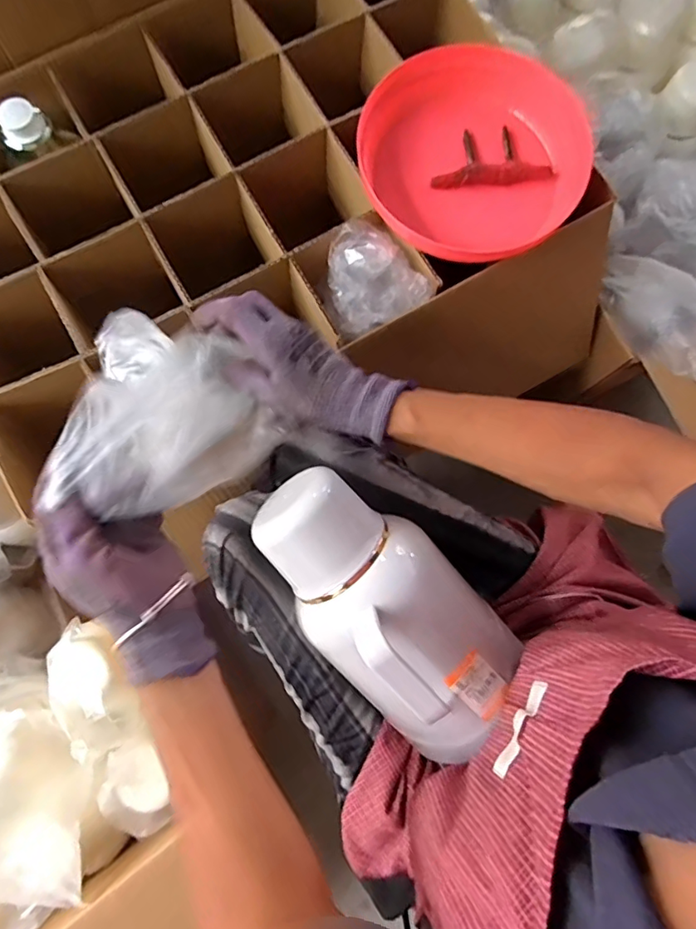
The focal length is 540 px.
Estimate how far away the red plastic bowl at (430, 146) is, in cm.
55.2
